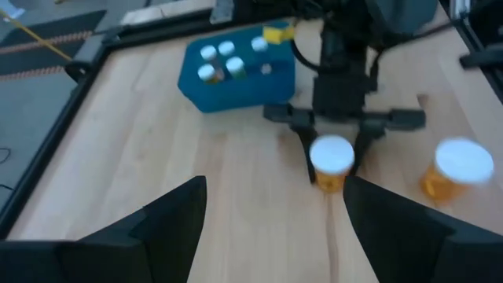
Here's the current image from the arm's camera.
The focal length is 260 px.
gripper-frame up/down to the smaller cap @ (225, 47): 6.2 cm up
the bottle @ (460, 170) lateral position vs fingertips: 17.9 cm to the right
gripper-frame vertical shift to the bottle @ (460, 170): 4.6 cm down
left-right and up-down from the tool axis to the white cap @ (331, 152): 7.2 cm to the right, then 4.6 cm down
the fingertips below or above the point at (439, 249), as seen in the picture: above
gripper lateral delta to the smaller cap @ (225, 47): 5.8 cm to the left
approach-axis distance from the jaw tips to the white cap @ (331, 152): 15.7 cm
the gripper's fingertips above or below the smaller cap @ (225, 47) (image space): below
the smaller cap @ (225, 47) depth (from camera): 42.4 cm
